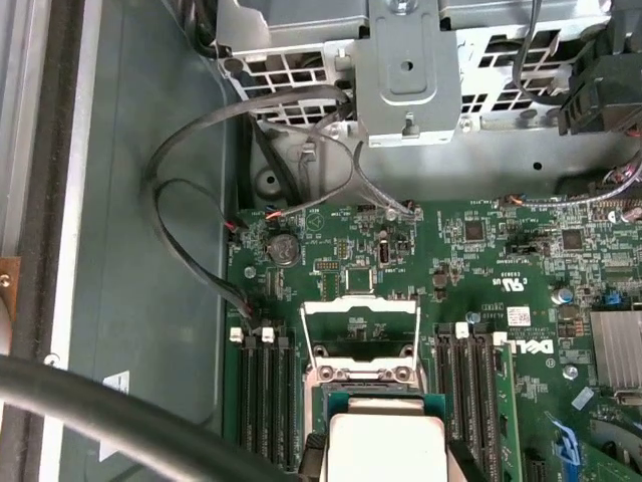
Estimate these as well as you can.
How distant is the surface at x=581, y=232 from the finned heat sink located at x=617, y=346? Measure in m. Tell me briefly.
About 0.069 m, straight-line.
Depth estimate for the cpu cover located at x=361, y=302, please. Measure in m. Answer in a sentence.
Its depth is about 0.202 m.
Tell me the distance from the viewpoint to the surface at x=204, y=329. Measure in m. Answer in a sentence.
Its depth is about 0.237 m.
